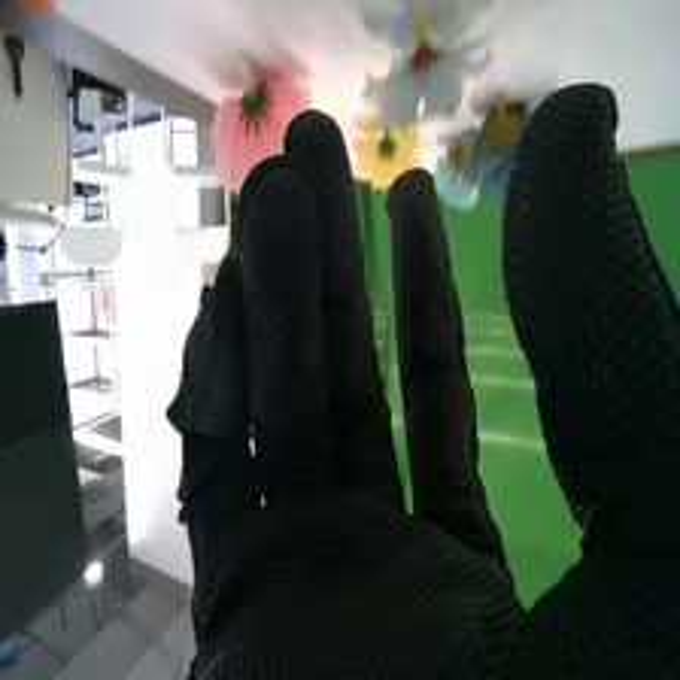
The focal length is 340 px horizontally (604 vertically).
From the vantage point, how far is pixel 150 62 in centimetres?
15.1

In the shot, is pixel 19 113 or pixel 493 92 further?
pixel 19 113

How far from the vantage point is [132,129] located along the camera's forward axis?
267.5 cm

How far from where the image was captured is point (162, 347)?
9.216ft

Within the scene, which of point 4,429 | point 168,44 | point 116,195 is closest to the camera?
point 168,44

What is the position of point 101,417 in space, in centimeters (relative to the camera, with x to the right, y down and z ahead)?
(-278.6, 51.9, 392.1)

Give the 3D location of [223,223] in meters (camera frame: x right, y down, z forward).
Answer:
(-0.936, -0.501, 2.666)

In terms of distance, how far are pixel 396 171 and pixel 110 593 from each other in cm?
391.7

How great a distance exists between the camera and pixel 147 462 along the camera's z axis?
295.7 cm

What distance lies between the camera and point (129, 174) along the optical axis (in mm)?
2431

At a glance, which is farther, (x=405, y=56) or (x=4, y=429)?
(x=4, y=429)

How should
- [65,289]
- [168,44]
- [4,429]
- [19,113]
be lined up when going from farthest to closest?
[65,289], [19,113], [4,429], [168,44]

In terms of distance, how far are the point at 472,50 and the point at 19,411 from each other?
2.860 ft

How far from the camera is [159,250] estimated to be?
2744 mm

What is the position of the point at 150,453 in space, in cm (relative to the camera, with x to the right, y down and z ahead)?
(-166.5, 56.5, 294.0)

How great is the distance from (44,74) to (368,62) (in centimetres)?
225.5

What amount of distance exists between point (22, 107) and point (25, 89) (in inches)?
2.16

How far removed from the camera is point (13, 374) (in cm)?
65.5

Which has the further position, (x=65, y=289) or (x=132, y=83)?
(x=65, y=289)

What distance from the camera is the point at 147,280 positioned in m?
2.806

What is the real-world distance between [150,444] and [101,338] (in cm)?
145.2

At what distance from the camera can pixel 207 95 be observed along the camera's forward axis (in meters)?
0.180

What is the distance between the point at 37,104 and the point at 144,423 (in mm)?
1663
